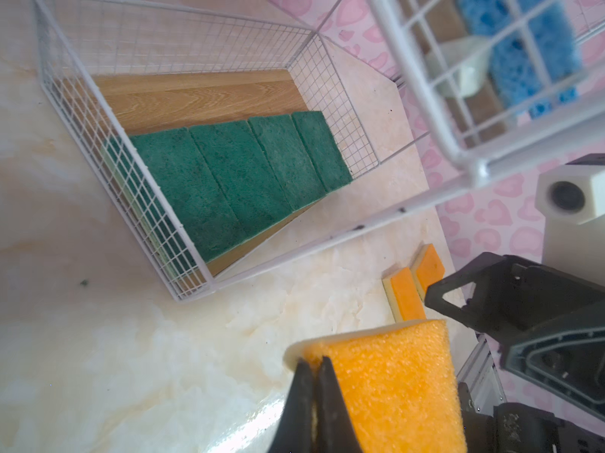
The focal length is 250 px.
Question: the point at (411, 282) vs the point at (51, 140), which is further away
1. the point at (411, 282) 2. the point at (51, 140)
Answer: 1

Question: please estimate depth for the point at (503, 321)
1. 36.9 centimeters 2. 20.9 centimeters
Answer: 2

Question: depth from camera for the point at (109, 209)
1. 7.4 centimeters 2. 12.7 centimeters 3. 21.7 centimeters 4. 4.3 centimeters
Answer: 3

Question: which one is more distant the point at (234, 181) or the point at (604, 366)
1. the point at (604, 366) 2. the point at (234, 181)
Answer: 2

Question: Estimate the real-world distance between the point at (503, 321) and the point at (51, 140).
1. 82.7 centimeters 2. 39.2 centimeters 3. 57.0 centimeters 4. 27.0 centimeters
Answer: 2

